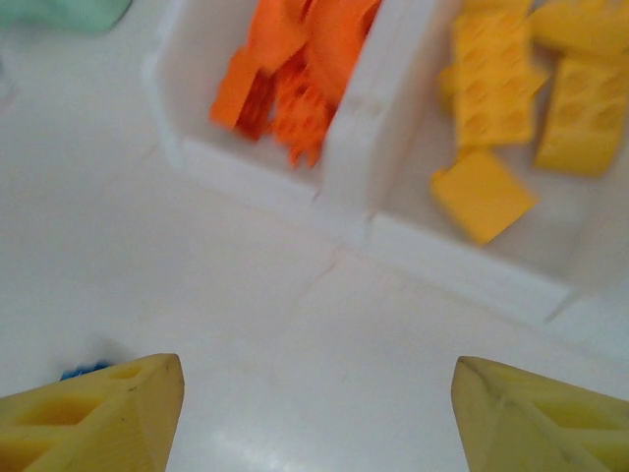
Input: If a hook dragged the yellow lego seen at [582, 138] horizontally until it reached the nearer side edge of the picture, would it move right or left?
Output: right
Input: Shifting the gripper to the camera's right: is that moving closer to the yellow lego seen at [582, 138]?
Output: yes
